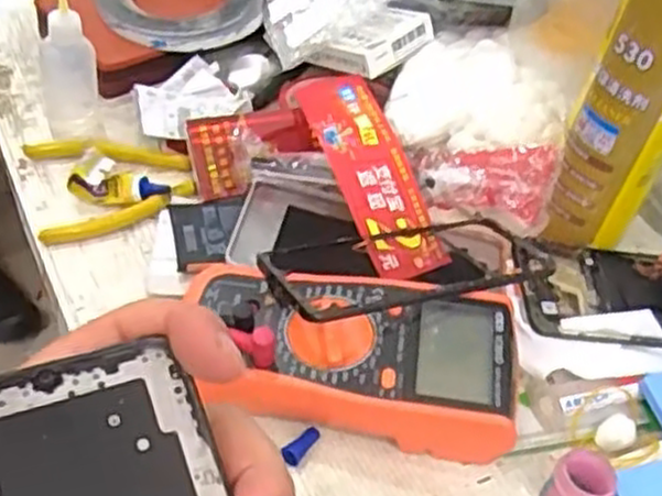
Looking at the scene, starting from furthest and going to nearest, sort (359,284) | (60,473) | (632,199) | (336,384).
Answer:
(632,199) > (359,284) > (336,384) > (60,473)

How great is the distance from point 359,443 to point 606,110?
0.243m

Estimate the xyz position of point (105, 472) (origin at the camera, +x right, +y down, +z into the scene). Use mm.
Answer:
(-59, 59, 221)

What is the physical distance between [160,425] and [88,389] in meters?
0.022

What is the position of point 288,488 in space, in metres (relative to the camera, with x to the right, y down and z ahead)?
(-0.011, 0.064, 0.223)

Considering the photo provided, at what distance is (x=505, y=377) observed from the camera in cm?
43.8

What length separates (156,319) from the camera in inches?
9.34

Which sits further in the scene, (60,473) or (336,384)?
(336,384)

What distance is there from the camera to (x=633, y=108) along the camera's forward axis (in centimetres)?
48.5

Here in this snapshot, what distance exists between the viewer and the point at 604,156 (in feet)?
1.683

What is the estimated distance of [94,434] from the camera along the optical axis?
0.224m

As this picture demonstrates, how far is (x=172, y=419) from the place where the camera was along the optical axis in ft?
0.756

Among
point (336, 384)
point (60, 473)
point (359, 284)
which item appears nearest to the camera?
point (60, 473)

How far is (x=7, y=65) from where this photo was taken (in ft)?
2.093

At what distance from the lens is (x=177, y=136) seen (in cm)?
58.3

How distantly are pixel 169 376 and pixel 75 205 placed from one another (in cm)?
34.2

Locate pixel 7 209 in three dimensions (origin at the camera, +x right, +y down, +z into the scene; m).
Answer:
(-0.610, -0.072, 1.605)

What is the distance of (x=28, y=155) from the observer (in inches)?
22.55

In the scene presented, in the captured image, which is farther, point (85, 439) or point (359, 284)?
point (359, 284)

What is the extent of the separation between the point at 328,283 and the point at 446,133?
17.1 cm

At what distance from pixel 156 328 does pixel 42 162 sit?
371mm

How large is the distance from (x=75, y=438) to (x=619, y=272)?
0.408m

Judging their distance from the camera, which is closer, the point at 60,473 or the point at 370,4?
the point at 60,473
